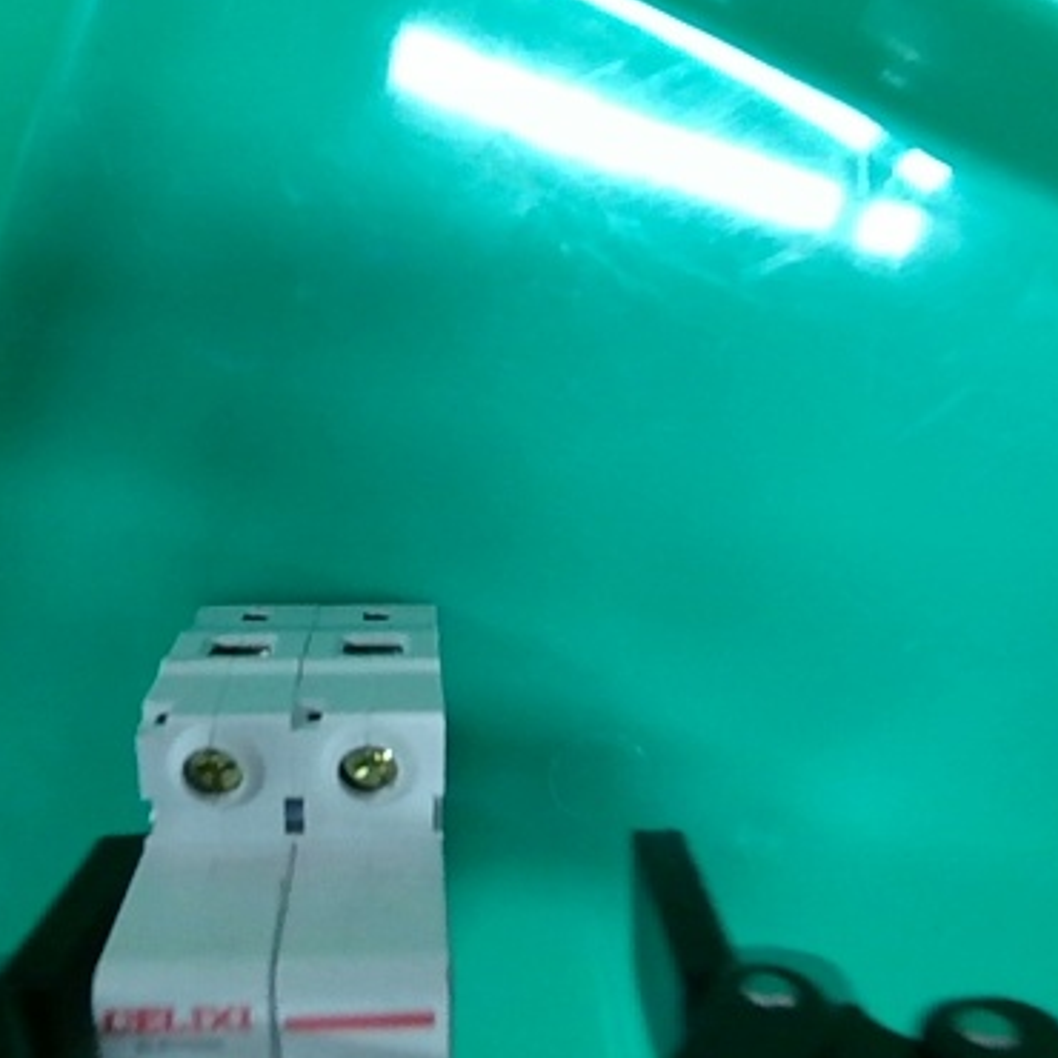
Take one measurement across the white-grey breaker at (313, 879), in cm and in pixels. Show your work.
Physical size: about 3.5 cm
Endpoints: (132, 879), (444, 879)
Apparent size = 444 - 132 = 312 px
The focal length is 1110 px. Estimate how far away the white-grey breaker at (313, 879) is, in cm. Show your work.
Depth = focal length * physical size / apparent size = 1110 * 3.5 / 312 = 12.5 cm
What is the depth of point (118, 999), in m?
0.110
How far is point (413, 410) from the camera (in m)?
0.160
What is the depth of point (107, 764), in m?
0.171
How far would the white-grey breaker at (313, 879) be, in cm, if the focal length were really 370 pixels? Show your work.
Depth = focal length * physical size / apparent size = 370 * 3.5 / 312 = 4.2 cm
